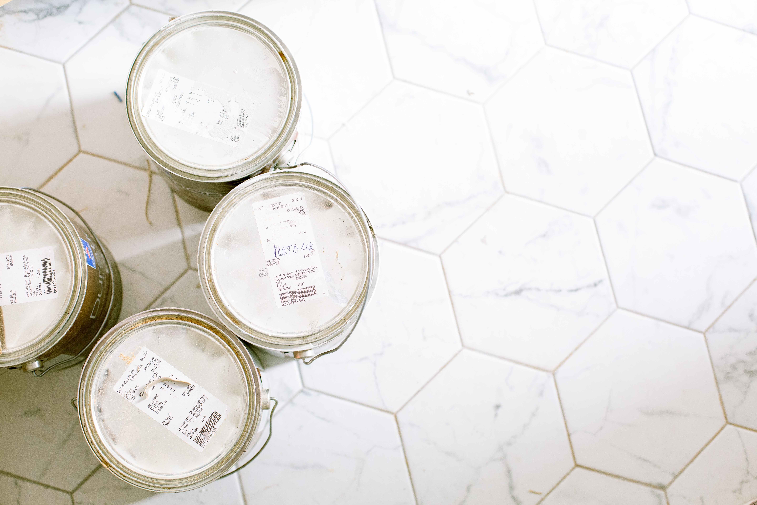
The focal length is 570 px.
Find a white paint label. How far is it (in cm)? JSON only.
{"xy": [172, 398], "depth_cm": 54.0}
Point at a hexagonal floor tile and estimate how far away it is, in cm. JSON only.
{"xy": [640, 399], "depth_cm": 72.9}
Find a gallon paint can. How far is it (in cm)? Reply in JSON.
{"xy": [214, 103], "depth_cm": 54.9}
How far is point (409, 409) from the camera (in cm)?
70.6
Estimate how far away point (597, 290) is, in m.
0.74
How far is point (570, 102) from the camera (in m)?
0.76
